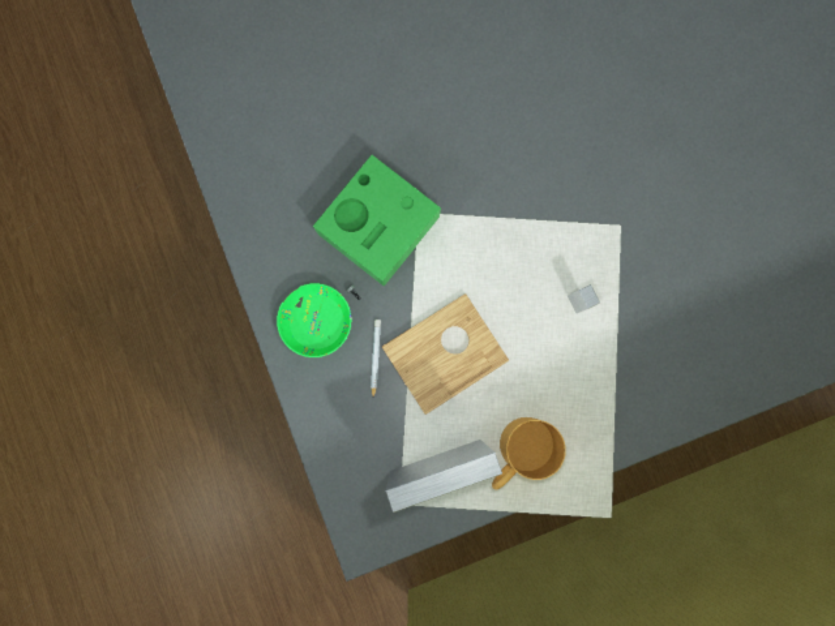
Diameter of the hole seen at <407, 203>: 0.019 meters
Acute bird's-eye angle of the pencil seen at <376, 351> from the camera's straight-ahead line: 1°
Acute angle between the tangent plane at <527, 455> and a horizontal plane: 0°
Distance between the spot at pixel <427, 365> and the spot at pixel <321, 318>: 0.173 meters
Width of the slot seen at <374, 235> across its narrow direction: 0.014 meters
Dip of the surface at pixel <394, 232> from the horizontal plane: 0°
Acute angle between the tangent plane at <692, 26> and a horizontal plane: 0°
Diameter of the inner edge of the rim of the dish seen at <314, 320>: 0.105 meters
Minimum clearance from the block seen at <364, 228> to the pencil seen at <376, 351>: 0.051 meters
